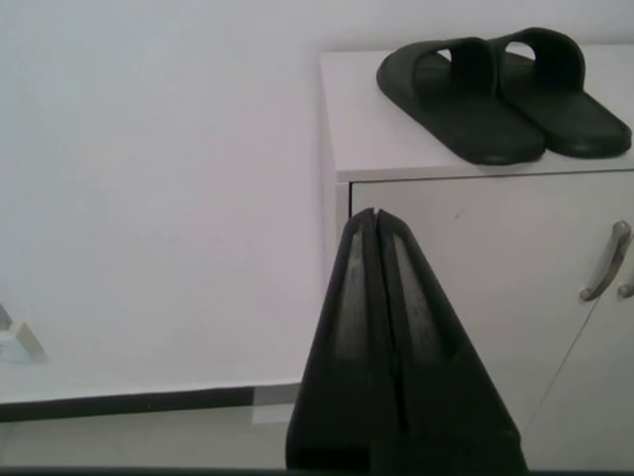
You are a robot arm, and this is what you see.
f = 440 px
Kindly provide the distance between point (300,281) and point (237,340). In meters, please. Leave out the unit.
0.178

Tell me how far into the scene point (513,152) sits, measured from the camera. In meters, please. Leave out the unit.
0.275

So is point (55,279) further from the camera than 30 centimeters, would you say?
yes

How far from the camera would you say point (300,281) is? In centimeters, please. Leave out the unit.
68.8

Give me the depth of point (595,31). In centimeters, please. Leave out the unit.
49.7

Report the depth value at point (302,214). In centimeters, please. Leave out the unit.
61.3

